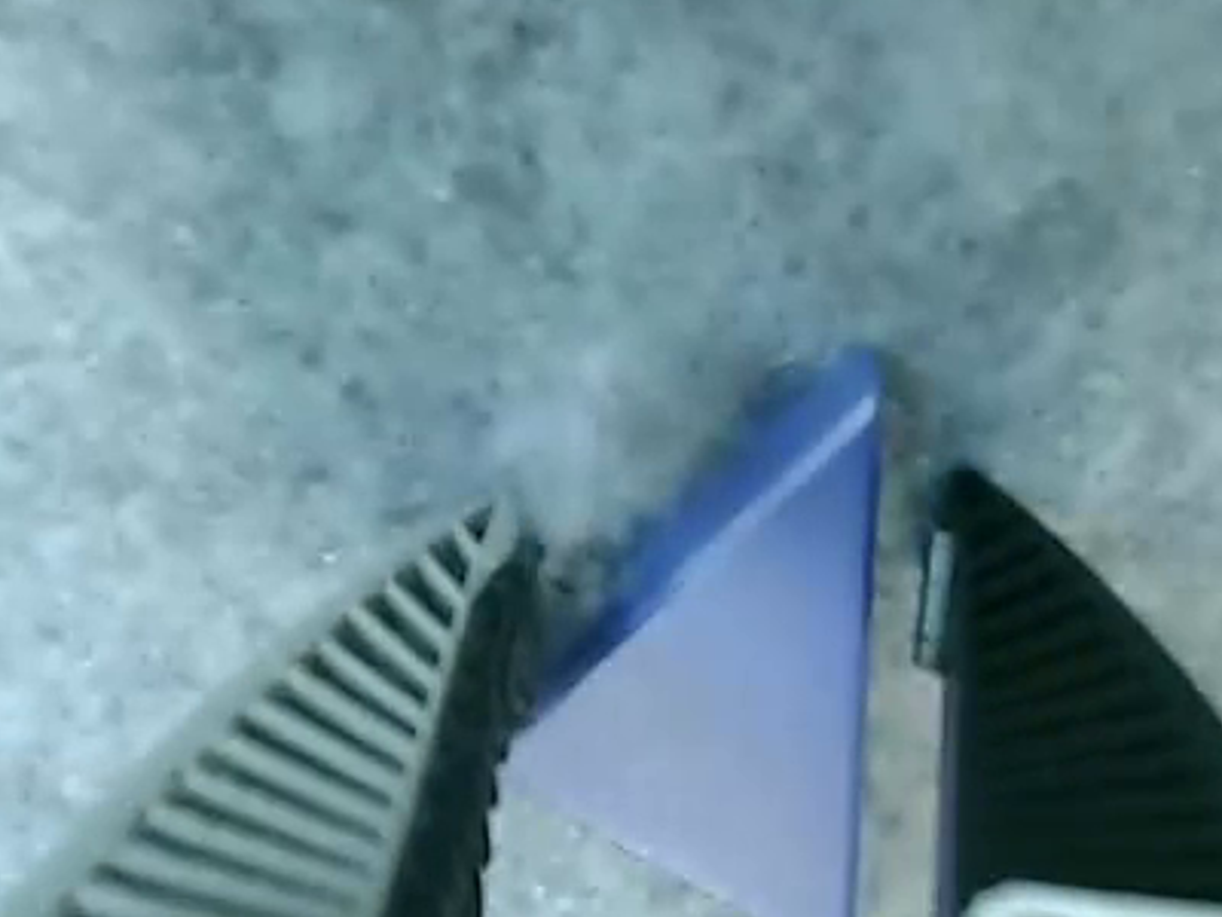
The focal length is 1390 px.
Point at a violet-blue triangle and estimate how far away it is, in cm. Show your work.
Location: (750, 686)
Edges: (582, 637), (872, 657)
Apparent size = √((872 − 582)² + (657 − 637)²) = 291 px
True size ≈ 2.3 cm
Distance from the camera = focal length × true size / apparent size = 1390 × 2.3 / 291 = 11.0 cm
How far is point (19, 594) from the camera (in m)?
0.104
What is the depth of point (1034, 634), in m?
0.100
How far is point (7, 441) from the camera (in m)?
0.097
